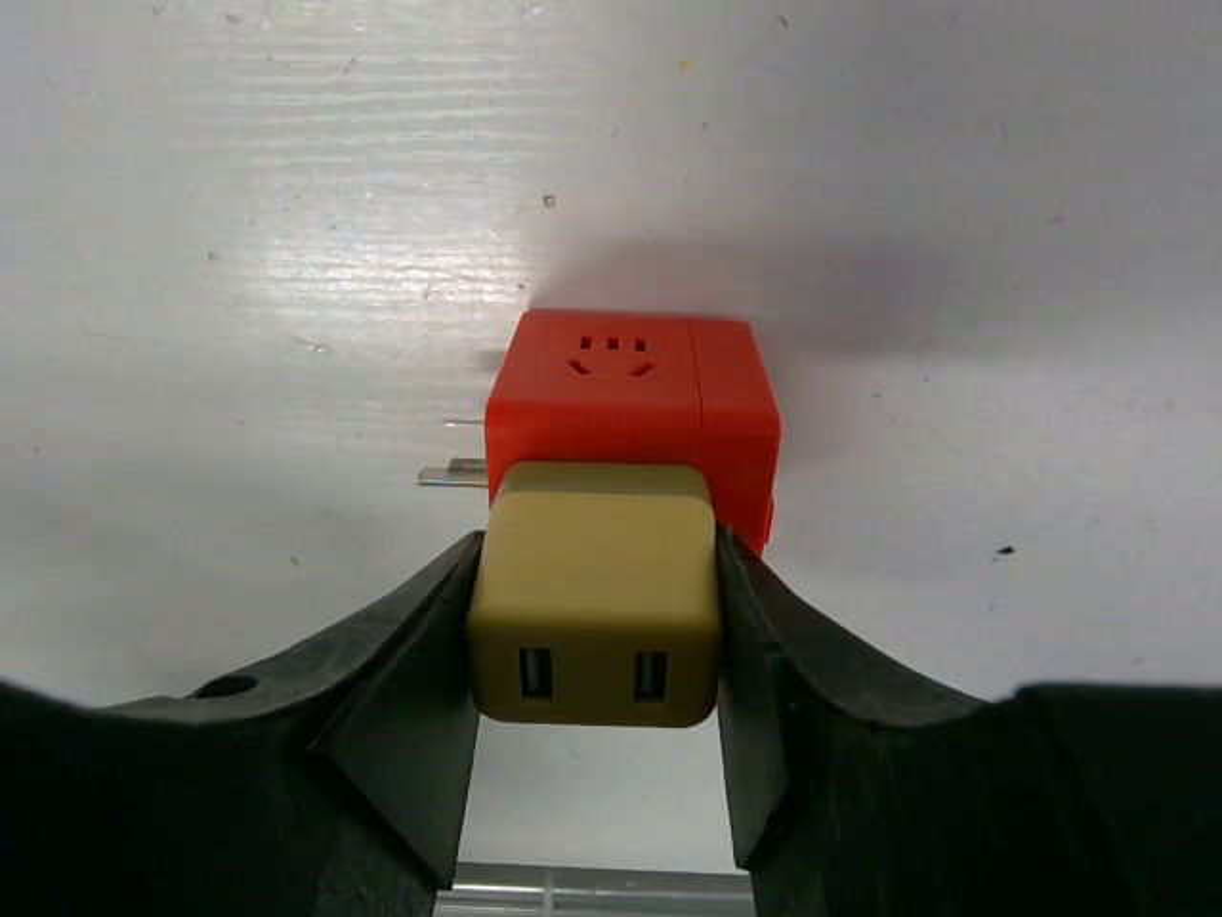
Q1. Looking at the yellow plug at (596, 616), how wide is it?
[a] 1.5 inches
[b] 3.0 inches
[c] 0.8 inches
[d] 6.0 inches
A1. [a] 1.5 inches

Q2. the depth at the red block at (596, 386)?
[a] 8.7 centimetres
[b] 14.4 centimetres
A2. [b] 14.4 centimetres

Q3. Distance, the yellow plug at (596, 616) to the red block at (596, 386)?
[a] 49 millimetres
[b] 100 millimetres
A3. [a] 49 millimetres

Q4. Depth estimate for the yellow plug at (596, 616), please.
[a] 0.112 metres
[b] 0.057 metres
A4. [a] 0.112 metres

